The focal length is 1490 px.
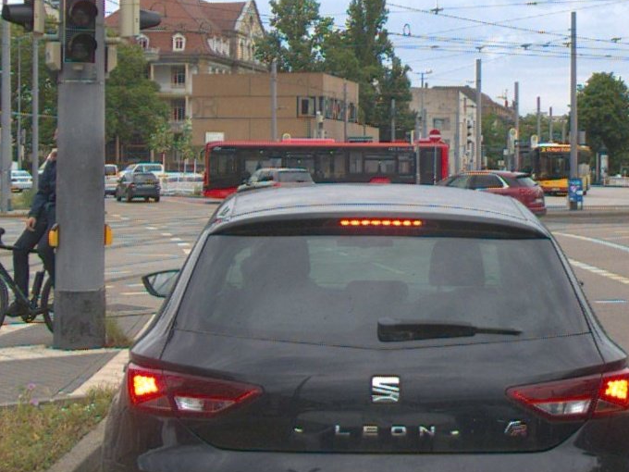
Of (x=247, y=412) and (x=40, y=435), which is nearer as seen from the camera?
(x=247, y=412)

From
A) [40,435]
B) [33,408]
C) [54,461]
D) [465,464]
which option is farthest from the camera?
[33,408]

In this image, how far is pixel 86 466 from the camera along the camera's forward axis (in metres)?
7.29

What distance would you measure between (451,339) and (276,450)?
1.89 feet

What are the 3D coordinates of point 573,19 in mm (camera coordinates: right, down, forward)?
(10686, -8477, 60902)

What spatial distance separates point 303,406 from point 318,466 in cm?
17

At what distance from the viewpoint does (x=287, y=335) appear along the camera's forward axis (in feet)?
13.9

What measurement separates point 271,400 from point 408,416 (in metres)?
0.38

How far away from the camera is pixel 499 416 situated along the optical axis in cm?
419

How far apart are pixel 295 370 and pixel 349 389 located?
0.55 feet

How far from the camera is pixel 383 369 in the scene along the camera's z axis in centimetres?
420

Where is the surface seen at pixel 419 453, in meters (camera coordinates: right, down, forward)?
(0.29, 0.57, 4.15)

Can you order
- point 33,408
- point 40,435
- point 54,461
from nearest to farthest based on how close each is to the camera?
point 54,461, point 40,435, point 33,408

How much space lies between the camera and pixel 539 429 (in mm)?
4234

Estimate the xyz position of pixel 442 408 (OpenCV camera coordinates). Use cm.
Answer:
(35, 45, 412)

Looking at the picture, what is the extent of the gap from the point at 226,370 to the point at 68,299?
8905mm

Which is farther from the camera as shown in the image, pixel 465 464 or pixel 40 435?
pixel 40 435

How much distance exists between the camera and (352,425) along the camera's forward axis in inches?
162

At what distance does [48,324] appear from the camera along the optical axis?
1370 centimetres

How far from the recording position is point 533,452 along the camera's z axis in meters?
4.17

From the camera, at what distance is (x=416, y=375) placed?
4.21 metres

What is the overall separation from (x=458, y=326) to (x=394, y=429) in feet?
1.13

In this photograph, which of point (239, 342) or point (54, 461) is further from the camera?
point (54, 461)
